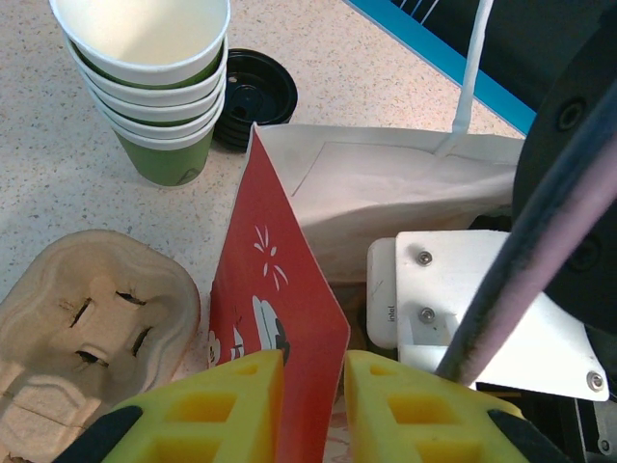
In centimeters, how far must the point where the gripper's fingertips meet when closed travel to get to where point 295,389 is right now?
1.2

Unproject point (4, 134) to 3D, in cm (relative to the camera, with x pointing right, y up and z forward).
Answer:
(-26.7, 8.5, 32.6)

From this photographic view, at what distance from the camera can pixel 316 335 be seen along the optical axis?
0.09 metres

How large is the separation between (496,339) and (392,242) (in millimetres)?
83

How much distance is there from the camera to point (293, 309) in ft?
0.34

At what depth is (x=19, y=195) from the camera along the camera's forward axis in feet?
1.03

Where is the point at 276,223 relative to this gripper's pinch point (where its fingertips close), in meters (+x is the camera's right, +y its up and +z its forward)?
(-0.011, 0.036, 0.016)

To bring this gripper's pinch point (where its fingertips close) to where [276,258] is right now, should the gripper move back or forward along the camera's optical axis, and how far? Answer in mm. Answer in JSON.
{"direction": "forward", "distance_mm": 19}

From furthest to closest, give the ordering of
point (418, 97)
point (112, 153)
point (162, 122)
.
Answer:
point (418, 97) > point (112, 153) > point (162, 122)

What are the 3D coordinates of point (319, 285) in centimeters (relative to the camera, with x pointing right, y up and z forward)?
(0.3, -1.3, 8.9)

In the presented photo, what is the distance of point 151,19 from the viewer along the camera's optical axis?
0.20 metres

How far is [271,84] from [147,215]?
0.565ft

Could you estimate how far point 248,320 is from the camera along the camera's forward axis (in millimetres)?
147

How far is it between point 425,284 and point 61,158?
341 millimetres

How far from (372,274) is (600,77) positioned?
9.2cm

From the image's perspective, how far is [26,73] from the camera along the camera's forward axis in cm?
34.7

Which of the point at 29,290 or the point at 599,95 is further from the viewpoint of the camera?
the point at 29,290

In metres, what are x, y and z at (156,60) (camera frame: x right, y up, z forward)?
(-0.079, 0.089, 0.194)

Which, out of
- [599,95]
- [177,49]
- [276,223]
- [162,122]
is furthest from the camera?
[162,122]

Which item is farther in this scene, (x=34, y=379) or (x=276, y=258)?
(x=34, y=379)

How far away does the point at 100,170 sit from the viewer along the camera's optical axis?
1.110 feet

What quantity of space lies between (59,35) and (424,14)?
1.460ft

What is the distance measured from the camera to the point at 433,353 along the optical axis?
4.69 inches

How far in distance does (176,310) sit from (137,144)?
115 mm

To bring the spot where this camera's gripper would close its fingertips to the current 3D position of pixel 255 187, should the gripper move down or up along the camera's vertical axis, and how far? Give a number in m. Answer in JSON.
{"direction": "up", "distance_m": 0.048}

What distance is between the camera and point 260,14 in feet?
1.46

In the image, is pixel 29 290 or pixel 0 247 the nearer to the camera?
pixel 29 290
